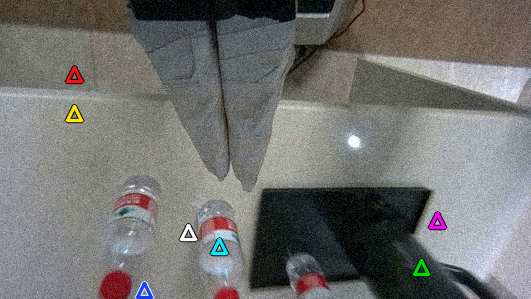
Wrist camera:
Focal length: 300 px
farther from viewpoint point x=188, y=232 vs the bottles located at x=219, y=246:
point x=188, y=232
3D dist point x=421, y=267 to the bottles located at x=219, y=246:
13.6 inches
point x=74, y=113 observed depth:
16.1 inches
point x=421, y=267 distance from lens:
19.9 inches
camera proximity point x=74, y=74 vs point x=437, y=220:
point x=437, y=220
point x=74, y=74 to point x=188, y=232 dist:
36.1 inches
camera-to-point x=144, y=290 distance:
22.1 inches
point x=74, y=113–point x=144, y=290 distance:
13.9 inches
